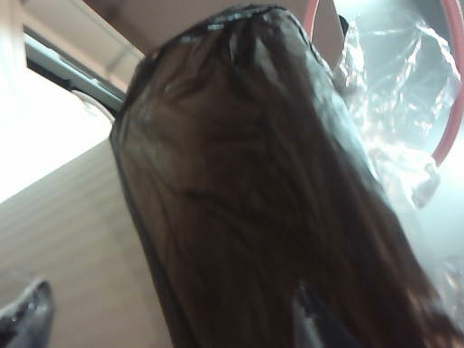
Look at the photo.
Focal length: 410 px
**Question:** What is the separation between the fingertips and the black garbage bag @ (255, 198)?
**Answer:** 55 millimetres.

